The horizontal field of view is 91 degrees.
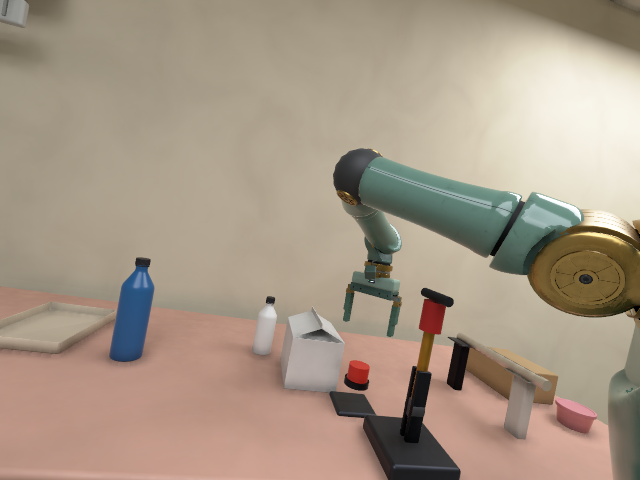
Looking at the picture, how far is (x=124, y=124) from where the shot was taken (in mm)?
1315

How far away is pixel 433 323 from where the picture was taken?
2.018 ft

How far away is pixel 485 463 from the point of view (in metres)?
0.655

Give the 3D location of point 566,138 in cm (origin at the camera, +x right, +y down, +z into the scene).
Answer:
(132.9, -54.7, 169.4)

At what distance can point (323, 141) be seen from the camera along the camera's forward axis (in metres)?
1.465

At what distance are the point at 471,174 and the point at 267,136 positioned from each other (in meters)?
1.037

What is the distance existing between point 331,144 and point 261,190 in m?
0.392

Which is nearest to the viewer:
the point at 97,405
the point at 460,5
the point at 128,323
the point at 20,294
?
the point at 97,405

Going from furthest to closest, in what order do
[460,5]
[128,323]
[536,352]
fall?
[536,352] → [460,5] → [128,323]

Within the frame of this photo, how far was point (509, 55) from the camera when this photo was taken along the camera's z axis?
5.286 feet

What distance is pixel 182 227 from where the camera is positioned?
1.374 metres

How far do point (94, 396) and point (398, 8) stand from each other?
6.093 ft

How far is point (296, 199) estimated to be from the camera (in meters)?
1.455

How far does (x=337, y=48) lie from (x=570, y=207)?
1.412 metres

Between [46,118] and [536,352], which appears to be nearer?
[46,118]

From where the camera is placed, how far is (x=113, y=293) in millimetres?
1338

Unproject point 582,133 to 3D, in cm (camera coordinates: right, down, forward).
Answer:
(142.9, -58.0, 171.0)

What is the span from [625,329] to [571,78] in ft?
4.775

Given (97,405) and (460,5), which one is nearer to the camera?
(97,405)

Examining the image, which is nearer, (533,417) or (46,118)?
(533,417)

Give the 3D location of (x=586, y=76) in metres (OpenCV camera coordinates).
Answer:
(1.440, -0.884, 1.697)

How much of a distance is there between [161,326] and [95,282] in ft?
1.627

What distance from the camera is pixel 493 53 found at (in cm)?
159.5
